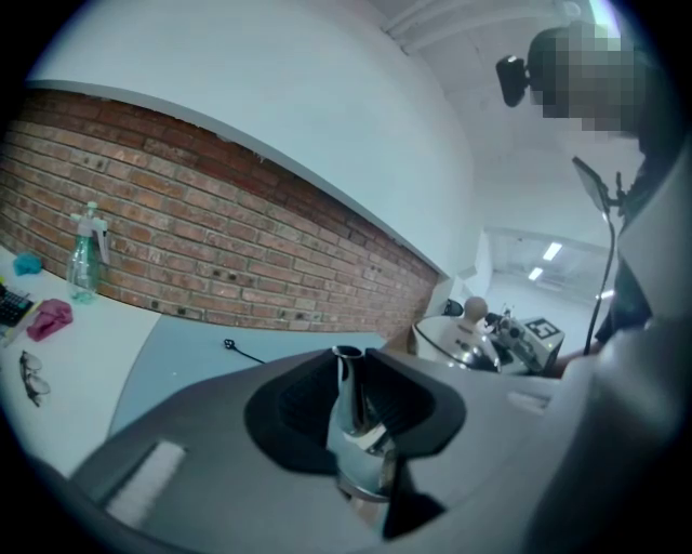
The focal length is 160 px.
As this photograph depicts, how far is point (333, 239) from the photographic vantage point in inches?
30.12

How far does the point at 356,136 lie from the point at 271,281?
0.687 m

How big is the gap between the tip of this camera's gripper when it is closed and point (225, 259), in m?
0.601

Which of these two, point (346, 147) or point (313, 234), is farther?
point (313, 234)

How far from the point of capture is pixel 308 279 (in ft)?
2.418

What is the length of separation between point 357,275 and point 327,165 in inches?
22.89

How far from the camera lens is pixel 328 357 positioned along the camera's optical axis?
0.093 meters

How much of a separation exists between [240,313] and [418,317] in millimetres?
1632

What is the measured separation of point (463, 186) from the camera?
134.5 centimetres

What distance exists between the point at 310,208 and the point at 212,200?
37.6 cm

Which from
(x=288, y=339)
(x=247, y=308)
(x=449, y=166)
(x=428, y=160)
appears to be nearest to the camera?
(x=247, y=308)

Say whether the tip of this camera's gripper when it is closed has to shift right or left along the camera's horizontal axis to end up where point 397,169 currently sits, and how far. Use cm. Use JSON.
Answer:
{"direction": "right", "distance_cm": 24.8}

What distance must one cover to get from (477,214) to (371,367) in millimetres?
2292

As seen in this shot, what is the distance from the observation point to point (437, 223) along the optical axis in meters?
1.111

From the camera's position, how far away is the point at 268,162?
50.2 cm

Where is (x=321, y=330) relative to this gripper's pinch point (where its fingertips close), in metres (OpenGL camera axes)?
(-0.145, -0.252, -0.746)

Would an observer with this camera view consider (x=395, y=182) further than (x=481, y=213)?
No

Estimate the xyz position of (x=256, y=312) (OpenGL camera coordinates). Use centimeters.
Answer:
(-37.3, -15.7, -61.9)

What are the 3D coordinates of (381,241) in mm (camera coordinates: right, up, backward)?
(209, 200, -975)

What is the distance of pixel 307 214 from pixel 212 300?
50.4 cm

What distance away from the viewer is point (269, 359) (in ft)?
1.591

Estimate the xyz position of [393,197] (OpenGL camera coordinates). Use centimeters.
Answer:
(23.0, 38.5, -75.4)

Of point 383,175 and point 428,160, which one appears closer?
point 383,175

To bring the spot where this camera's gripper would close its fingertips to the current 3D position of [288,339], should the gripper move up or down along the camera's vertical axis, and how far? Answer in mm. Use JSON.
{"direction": "down", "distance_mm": 228}

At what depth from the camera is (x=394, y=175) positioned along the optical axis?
2.376ft

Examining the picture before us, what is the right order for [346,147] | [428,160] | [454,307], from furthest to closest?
[454,307] > [428,160] > [346,147]

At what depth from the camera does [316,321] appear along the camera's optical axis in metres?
0.820
